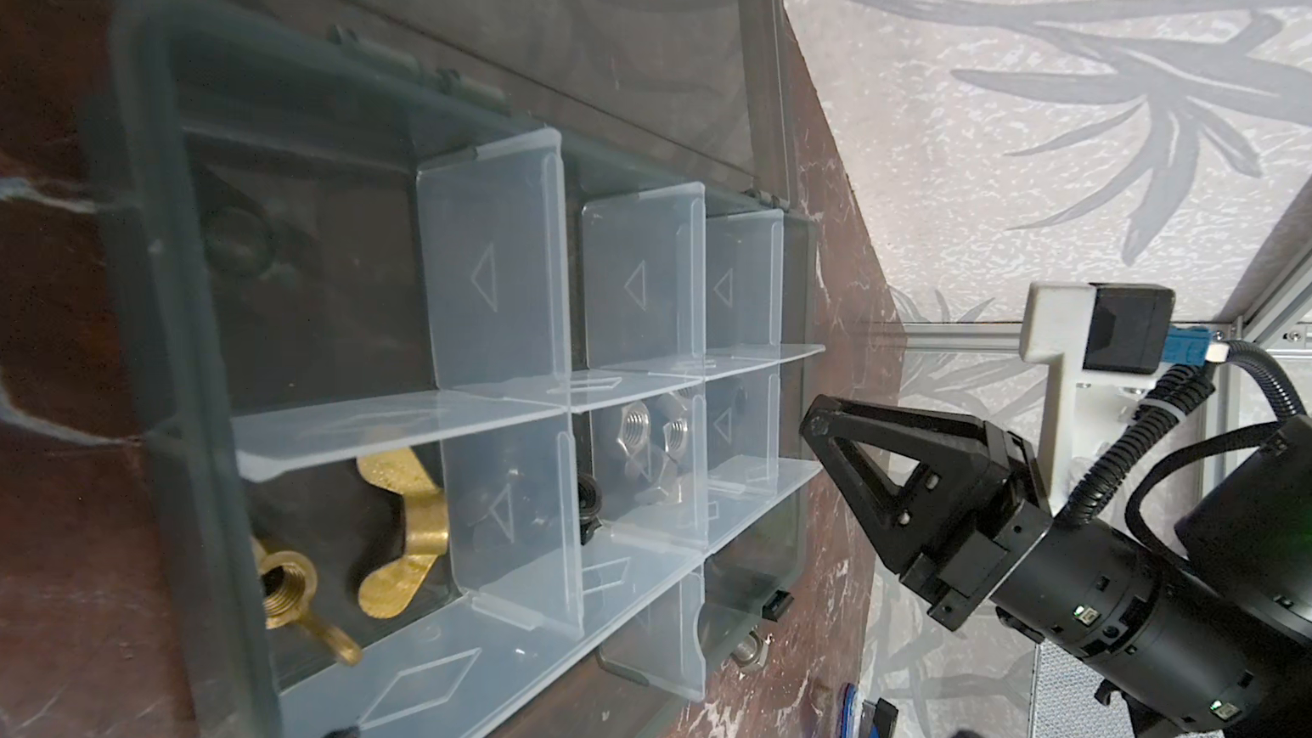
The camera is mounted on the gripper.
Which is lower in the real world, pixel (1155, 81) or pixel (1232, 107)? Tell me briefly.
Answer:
It's pixel (1155, 81).
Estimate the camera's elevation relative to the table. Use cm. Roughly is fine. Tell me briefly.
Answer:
The camera is at 16 cm.
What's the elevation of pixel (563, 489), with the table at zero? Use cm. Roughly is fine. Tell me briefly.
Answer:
Its height is 6 cm.
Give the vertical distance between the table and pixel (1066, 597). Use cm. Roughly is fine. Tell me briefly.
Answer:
Its height is 18 cm.
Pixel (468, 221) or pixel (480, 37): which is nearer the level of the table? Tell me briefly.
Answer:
It's pixel (480, 37).
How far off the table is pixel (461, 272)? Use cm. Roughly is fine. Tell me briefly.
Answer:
Its height is 2 cm.
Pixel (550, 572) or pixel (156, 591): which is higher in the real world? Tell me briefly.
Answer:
It's pixel (550, 572).
